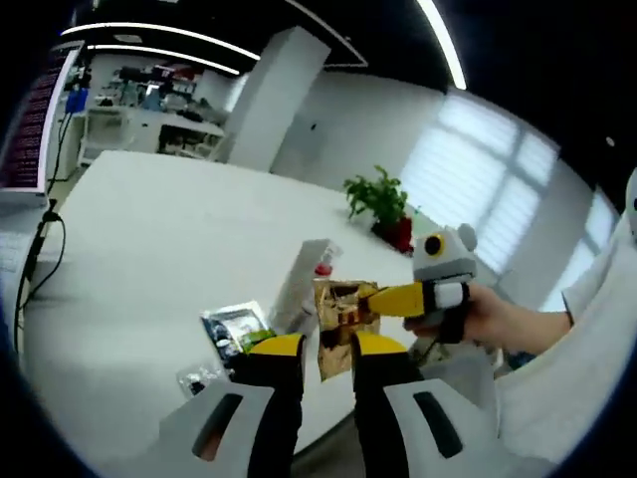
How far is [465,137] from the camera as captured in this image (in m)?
1.91

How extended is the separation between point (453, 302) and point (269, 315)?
0.32m

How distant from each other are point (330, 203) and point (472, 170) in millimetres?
1849

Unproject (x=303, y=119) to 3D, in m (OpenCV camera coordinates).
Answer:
(-0.362, -2.158, 3.433)

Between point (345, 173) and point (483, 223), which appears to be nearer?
point (483, 223)

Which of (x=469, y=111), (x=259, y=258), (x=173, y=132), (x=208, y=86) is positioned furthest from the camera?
(x=208, y=86)

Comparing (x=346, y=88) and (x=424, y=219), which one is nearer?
(x=424, y=219)

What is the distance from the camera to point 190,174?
0.73 m

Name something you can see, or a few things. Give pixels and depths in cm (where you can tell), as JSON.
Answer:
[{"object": "red-capped clear bottle", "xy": [321, 267]}, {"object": "dark green sachet", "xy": [231, 327], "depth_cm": 30.8}, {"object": "small clear packet", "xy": [196, 377]}, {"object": "white table", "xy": [138, 239]}, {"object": "potted plant", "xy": [379, 200], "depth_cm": 105.6}, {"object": "cable", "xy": [64, 239]}]

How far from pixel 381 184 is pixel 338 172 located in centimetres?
204.8

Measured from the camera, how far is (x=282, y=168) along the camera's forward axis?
374.4 cm

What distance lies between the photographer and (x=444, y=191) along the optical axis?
2.14 m

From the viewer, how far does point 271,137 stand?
2.82 metres

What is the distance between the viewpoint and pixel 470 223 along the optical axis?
1.96m

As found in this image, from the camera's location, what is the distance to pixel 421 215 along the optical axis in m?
2.33

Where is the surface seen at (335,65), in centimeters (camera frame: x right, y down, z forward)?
(23.9, -315.5, 290.5)

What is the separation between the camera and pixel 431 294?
158 mm

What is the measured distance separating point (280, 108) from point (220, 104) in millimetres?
3004
